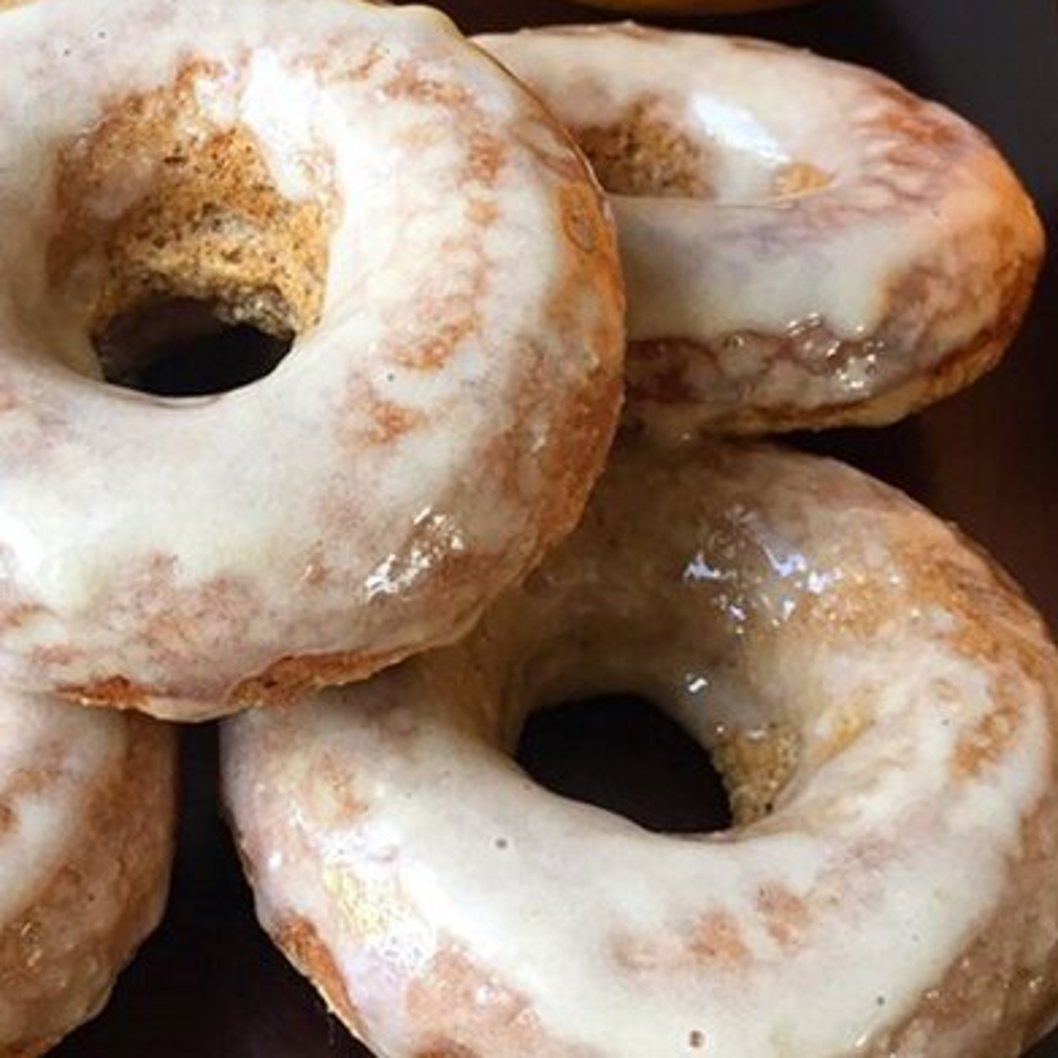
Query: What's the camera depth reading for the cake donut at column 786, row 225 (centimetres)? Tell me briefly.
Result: The depth is 36.9 centimeters.
